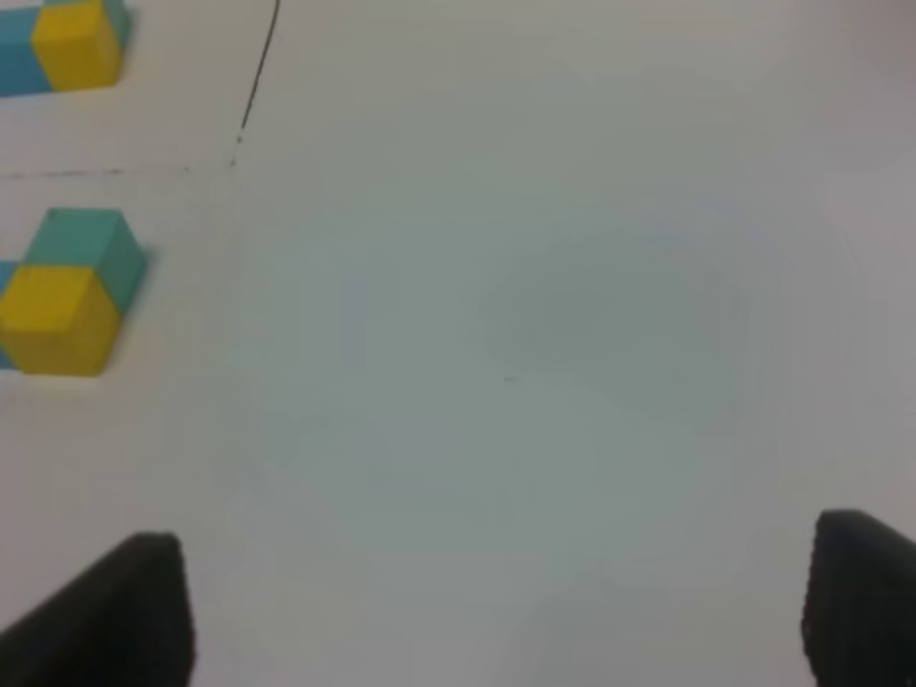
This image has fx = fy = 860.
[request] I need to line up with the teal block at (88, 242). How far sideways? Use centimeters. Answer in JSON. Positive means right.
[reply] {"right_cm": -16.0}
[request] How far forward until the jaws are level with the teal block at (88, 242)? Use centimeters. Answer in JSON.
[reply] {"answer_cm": 26.2}
